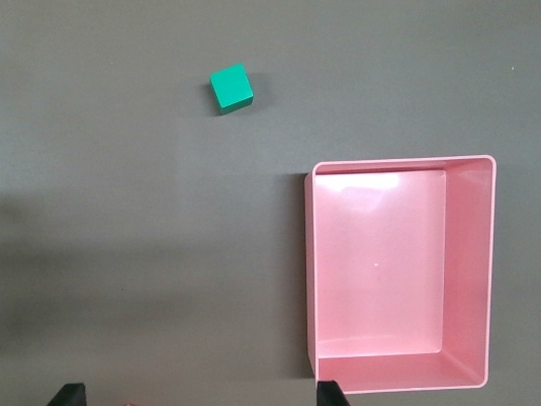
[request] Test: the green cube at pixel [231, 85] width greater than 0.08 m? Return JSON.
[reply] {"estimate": false}
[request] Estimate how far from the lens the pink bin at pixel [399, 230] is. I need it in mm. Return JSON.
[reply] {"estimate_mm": 615}
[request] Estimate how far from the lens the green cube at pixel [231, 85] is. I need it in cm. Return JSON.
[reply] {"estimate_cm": 54.4}
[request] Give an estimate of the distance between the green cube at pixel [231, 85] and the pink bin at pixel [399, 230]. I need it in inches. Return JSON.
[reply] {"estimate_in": 13.4}
